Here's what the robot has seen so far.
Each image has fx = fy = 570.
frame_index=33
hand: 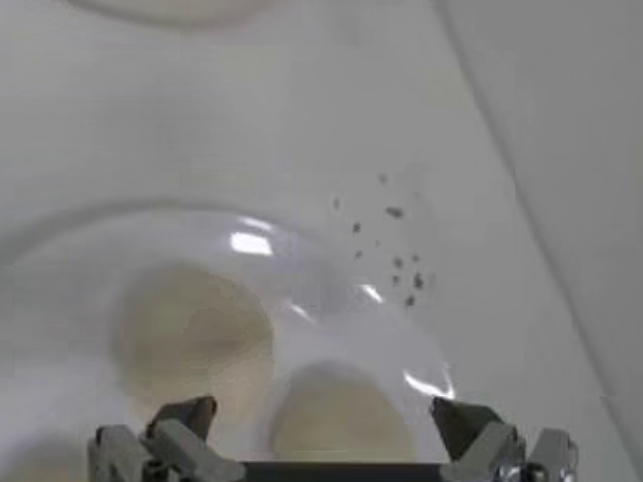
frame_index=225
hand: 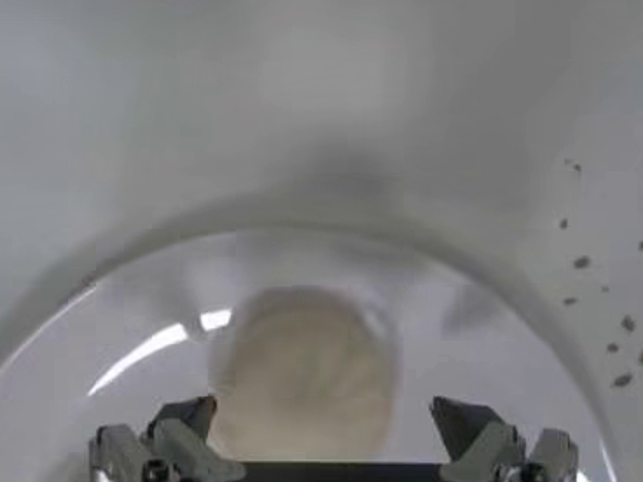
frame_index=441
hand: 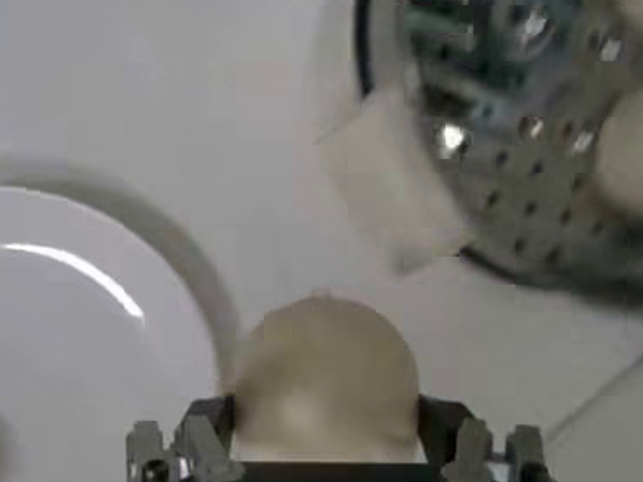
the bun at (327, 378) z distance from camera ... 20 centimetres
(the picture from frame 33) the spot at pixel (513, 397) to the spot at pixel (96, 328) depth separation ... 11 centimetres
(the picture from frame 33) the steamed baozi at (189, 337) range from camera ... 30 centimetres
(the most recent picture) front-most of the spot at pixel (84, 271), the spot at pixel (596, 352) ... the spot at pixel (84, 271)
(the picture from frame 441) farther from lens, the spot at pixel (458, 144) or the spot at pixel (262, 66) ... the spot at pixel (262, 66)
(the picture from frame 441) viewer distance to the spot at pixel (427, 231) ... 28 centimetres
